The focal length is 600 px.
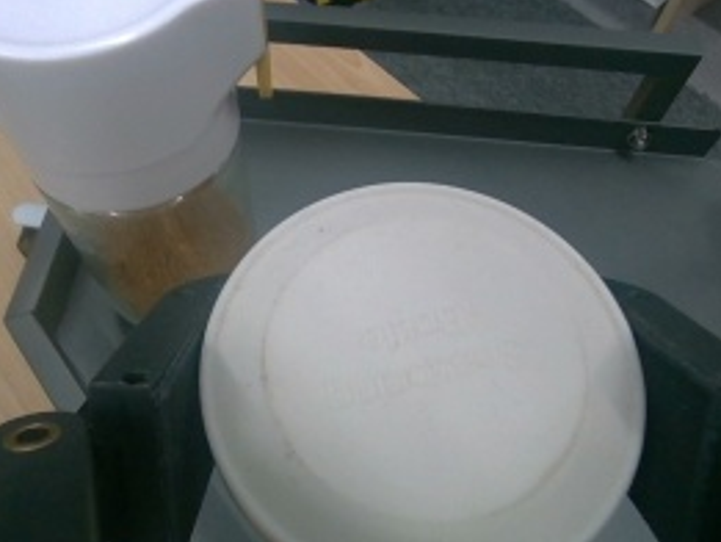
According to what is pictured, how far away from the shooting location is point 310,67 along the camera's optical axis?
0.52 metres

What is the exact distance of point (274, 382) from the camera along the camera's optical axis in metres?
0.08

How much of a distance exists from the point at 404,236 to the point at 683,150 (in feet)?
0.82

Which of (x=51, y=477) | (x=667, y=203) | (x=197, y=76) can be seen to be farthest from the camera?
(x=667, y=203)

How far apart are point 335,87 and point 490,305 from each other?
45.8cm

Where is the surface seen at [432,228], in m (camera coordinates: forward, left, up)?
(0.090, -0.011, 0.006)

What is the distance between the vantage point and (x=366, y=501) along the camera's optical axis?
0.235 feet

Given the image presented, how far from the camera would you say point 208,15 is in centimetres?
12.5

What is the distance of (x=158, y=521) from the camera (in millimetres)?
72

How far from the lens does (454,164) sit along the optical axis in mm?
282

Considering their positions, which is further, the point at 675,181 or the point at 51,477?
the point at 675,181

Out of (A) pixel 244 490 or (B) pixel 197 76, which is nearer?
(A) pixel 244 490

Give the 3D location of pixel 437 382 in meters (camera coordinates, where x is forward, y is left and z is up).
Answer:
(0.078, -0.010, -0.015)

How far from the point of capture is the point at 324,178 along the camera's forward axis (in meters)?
0.28

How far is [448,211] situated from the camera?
0.09 m

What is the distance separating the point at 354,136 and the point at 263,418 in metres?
0.23

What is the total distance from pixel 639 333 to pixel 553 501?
0.03 meters

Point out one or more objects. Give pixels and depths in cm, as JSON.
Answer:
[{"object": "taller white cap", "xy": [98, 40], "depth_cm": 11.5}, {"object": "low rail", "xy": [484, 51], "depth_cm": 25.5}]
